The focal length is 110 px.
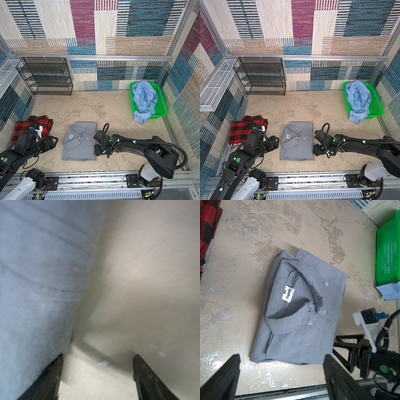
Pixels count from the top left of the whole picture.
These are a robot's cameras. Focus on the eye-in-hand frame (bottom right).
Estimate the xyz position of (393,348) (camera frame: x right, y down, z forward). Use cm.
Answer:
(45.5, 22.4, 65.1)

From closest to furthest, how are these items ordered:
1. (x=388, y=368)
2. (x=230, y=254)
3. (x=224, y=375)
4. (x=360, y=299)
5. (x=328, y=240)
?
(x=224, y=375) < (x=230, y=254) < (x=388, y=368) < (x=328, y=240) < (x=360, y=299)

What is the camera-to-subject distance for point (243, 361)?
23.2cm

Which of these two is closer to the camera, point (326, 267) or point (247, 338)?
point (247, 338)

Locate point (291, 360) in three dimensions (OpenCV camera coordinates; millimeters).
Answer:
(-22, 130, 262)

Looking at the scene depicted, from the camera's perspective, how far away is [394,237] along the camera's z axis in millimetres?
571

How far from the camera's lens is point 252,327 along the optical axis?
247 mm

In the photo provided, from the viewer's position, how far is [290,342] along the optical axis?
258mm

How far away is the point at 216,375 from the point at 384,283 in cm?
67.8

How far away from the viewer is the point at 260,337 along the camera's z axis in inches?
9.26

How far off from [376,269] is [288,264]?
53.5 cm

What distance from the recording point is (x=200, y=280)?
0.194 meters

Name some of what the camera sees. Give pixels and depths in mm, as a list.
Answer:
- grey shirt (301, 312): 256 mm

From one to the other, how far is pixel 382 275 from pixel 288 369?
56.5 centimetres

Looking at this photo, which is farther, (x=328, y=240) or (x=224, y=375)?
(x=328, y=240)

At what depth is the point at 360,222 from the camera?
0.594 meters

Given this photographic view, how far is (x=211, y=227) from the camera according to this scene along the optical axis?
19.6 centimetres

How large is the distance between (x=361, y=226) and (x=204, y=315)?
720 millimetres
